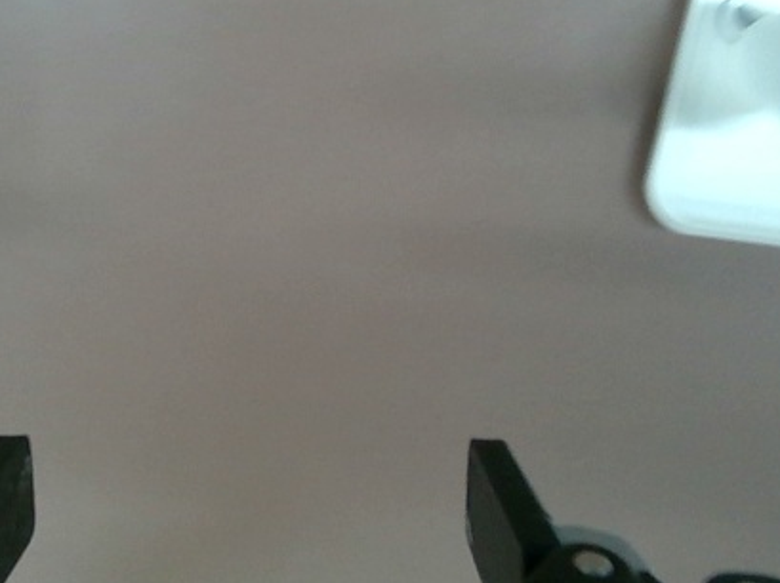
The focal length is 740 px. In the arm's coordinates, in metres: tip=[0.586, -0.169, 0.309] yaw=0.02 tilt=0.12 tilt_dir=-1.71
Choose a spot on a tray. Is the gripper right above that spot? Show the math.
Tray: pixel (719, 181)
Spot straight below the gripper: (288, 197)
Offset right in the picture ~ 0.265 m
Offset up in the picture ~ 0.008 m
Picture right, in the arm's axes = (cos(yaw), sin(yaw)) = (cos(0.02), sin(0.02)) = (1.000, 0.020)
Picture up, in the arm's axes = (-sin(yaw), cos(yaw)) = (-0.020, 1.000)
Move = offset right * picture right + offset up * picture up = 0.265 * (1.000, 0.020) + 0.008 * (-0.020, 1.000) = (0.265, 0.013) m
Goal = tip + move = (0.586, -0.169) + (0.265, 0.013) = (0.851, -0.156) m
Distance to move = sqrt(0.265**2 + 0.013**2) = 0.265 m
Lined up (within 0.02 m)? 0.265 >= 0.02, so no
